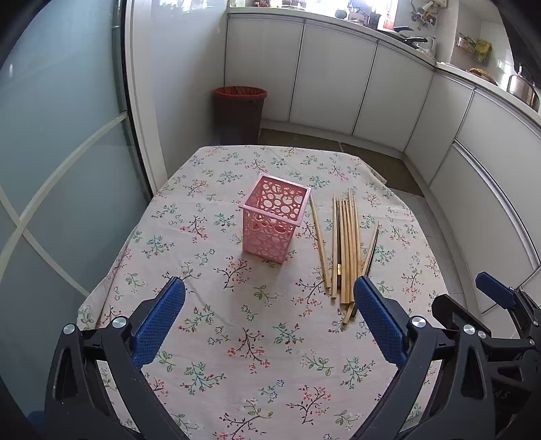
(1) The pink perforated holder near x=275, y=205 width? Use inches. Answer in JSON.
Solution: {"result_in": 2.8}
